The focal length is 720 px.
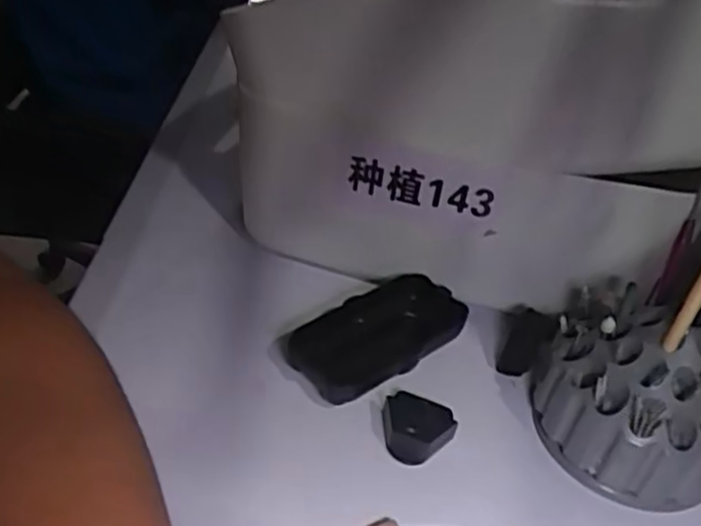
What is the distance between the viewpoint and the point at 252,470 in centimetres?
35.6

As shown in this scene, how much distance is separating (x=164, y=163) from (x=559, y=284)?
1.027ft

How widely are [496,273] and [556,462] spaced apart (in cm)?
11.7

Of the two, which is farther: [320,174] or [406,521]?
[320,174]

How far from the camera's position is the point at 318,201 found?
44.8 centimetres

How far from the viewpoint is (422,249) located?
1.464 ft

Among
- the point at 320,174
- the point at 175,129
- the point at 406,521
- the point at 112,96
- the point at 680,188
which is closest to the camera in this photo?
the point at 406,521

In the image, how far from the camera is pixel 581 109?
0.38 metres

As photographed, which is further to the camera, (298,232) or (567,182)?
(298,232)

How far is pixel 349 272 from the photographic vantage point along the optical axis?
0.48 metres

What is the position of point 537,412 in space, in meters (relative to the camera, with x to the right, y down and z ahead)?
(0.102, 0.082, 0.399)

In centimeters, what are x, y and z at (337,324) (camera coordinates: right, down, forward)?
(-0.7, 3.5, 41.3)

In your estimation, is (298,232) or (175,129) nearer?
(298,232)

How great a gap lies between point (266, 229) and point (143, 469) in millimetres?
232

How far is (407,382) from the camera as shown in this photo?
40.8 centimetres

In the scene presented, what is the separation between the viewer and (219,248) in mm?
494

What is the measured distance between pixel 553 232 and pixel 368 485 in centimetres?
17.9

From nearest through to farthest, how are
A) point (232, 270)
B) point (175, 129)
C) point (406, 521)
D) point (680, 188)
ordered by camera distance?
point (406, 521), point (680, 188), point (232, 270), point (175, 129)

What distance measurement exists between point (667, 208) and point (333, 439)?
0.22 meters

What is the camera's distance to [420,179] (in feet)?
1.35

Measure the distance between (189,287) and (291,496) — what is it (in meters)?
0.20

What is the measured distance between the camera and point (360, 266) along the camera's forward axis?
472mm

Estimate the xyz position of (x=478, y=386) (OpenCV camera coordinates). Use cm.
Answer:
(7.5, 7.2, 42.4)
